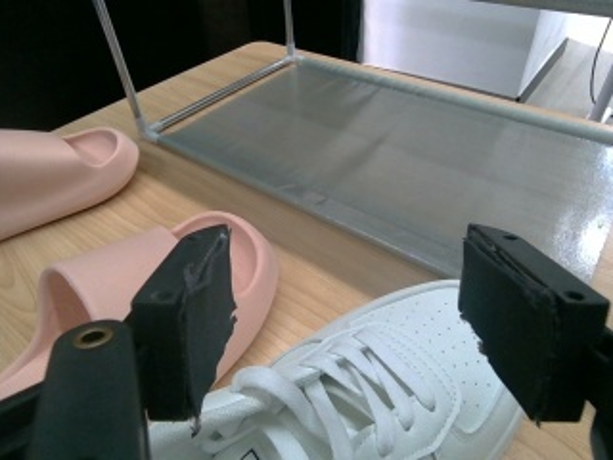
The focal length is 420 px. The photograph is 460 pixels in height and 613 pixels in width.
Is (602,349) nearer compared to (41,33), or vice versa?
(602,349)

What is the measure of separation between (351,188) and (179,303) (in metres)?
0.32

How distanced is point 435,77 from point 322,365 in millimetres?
1892

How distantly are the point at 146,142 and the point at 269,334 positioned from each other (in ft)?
0.98

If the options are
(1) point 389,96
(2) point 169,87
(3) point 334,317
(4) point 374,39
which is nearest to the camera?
(3) point 334,317

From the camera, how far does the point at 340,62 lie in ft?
1.93

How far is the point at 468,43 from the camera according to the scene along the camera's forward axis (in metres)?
1.66

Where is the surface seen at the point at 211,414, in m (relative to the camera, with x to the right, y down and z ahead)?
(-0.034, 0.066, 0.149)

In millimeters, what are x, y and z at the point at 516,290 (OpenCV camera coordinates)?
(40, 12, 79)

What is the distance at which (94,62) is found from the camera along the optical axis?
3.375 ft

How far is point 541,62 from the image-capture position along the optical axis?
1.78m

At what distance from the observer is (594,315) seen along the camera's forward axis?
0.07m

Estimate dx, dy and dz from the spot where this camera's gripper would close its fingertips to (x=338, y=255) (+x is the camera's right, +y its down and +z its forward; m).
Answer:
(0.015, 0.014, 0.213)

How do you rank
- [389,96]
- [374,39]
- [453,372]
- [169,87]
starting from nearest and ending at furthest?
[453,372], [389,96], [169,87], [374,39]

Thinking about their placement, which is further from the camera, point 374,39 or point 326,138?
point 374,39

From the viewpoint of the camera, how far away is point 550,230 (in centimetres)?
32.6

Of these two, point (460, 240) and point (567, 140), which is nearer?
point (460, 240)

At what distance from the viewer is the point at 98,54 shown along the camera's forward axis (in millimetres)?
1031

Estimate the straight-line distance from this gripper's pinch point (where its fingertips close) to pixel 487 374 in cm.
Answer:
12.0

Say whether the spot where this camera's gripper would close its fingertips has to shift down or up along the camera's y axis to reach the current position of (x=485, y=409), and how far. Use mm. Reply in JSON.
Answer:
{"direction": "down", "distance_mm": 71}

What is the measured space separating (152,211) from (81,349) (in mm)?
336

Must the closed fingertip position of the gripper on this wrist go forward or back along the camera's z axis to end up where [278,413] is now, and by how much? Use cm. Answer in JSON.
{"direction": "forward", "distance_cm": 4.1}

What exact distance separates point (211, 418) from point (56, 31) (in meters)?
1.08

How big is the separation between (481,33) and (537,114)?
1.41 metres

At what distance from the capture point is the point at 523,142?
16.40 inches

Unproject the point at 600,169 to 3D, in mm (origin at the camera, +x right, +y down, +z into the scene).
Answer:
(270, -56, 377)

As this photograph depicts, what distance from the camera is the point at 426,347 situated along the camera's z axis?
19.1 centimetres
